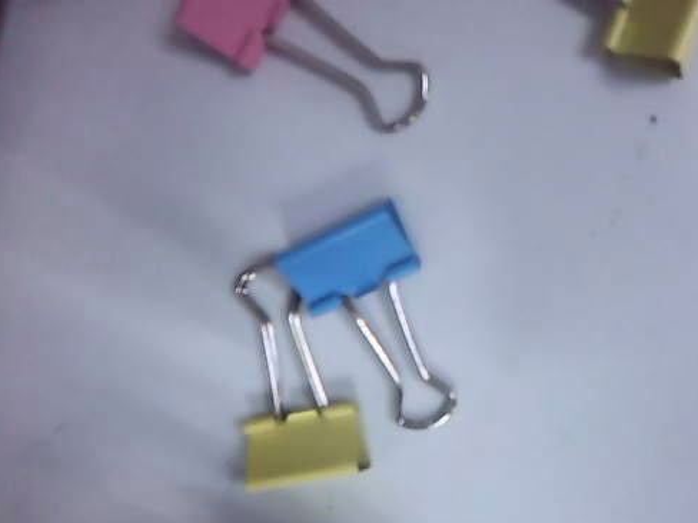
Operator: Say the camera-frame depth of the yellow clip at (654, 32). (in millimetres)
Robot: ~117 mm.
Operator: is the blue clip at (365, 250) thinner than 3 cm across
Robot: Yes.
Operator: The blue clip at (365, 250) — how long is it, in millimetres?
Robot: ~26 mm.
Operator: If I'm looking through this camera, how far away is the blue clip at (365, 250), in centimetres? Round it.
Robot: ~13 cm.
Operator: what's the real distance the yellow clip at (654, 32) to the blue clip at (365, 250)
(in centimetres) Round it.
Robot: ~7 cm.
